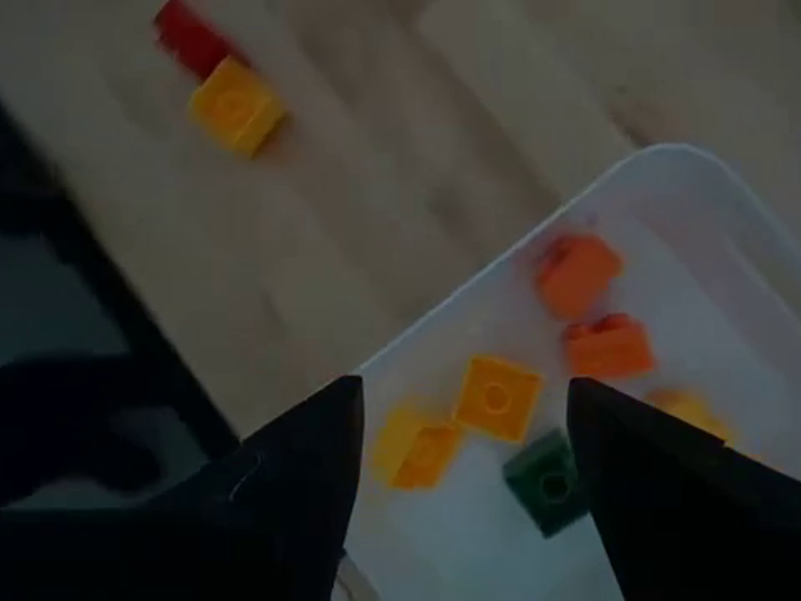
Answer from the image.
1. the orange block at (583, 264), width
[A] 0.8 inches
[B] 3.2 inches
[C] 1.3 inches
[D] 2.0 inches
C
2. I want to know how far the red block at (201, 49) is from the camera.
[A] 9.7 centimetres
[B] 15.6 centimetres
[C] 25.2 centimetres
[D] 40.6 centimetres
C
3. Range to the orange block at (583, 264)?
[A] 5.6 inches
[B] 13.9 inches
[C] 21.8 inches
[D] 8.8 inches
D
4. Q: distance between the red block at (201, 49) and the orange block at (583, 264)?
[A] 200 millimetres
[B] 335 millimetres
A
